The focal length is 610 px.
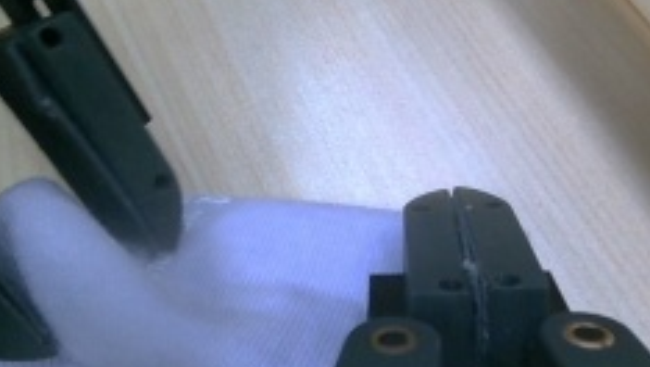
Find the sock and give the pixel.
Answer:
[270,290]

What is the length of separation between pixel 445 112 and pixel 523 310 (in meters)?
0.074

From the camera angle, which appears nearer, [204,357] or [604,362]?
[604,362]

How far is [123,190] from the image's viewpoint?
0.353 feet

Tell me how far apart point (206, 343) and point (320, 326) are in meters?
0.016

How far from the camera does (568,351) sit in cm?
5.9

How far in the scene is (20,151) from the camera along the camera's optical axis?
14.5 centimetres

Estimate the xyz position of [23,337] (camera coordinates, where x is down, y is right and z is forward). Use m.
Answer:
(0.020, -0.038, 0.081)

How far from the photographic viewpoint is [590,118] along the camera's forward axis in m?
0.127

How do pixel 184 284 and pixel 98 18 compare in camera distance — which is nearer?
pixel 184 284

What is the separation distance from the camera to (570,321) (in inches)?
2.50

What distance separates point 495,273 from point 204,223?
5.3 cm

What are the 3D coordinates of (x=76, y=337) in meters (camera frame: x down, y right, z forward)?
(0.021, -0.034, 0.087)

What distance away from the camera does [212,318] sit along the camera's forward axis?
0.090m

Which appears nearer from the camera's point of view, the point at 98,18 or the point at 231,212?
the point at 231,212

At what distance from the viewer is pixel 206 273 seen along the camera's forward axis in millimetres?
96

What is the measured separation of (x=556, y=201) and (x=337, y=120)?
51 millimetres

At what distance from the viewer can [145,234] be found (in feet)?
0.361
